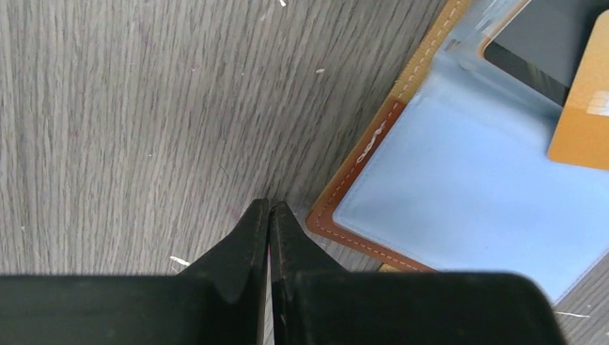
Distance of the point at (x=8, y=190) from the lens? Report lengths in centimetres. 14.9 centimeters.
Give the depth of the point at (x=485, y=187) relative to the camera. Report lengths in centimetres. 13.3 centimeters.
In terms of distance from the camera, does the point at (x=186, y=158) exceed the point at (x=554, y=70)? Yes.
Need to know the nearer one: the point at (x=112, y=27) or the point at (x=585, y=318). The point at (x=112, y=27).
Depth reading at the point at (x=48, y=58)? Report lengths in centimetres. 12.2 centimeters.
